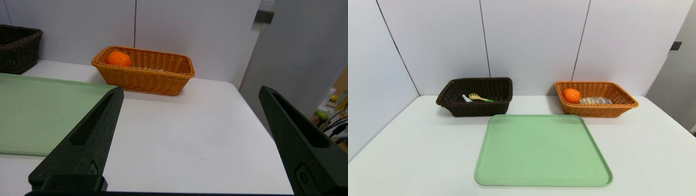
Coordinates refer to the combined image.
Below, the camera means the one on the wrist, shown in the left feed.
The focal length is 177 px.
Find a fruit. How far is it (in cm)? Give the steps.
Location: (118, 59)
Opposite edges: (107, 57), (131, 59)
Size in pixels = √((131 - 107)² + (59 - 57)²) = 24 px
True size ≈ 7.0 cm
Distance from the camera = focal length × true size / size in pixels = 177 × 7.0 / 24 = 51.6 cm
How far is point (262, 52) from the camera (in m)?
0.808
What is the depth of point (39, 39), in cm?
59.1
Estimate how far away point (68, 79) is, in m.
0.530
